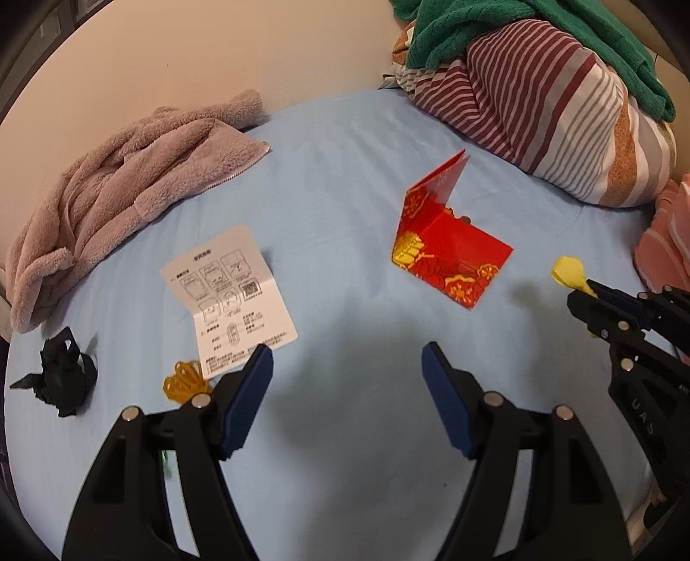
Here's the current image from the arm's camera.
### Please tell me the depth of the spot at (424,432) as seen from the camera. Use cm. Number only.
14.8

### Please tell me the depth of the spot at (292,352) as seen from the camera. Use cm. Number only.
19.1

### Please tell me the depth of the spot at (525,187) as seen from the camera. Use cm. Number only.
26.6

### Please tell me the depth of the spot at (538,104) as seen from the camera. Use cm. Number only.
18.6

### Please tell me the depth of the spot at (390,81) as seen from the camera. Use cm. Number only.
48.5

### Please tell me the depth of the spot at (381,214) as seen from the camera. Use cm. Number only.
25.8

